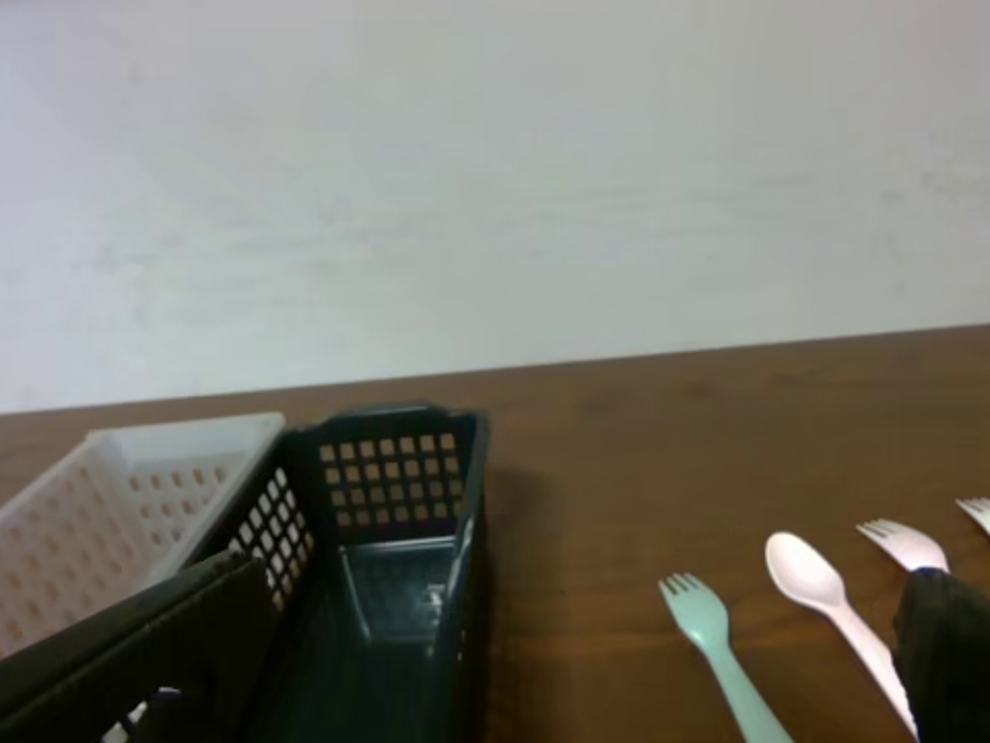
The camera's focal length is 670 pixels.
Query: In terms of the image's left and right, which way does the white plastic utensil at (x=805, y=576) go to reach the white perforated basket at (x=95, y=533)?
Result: left
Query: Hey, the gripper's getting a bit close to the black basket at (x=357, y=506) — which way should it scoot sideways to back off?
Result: right
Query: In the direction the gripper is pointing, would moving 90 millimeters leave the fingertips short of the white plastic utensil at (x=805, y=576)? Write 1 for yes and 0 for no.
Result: 1
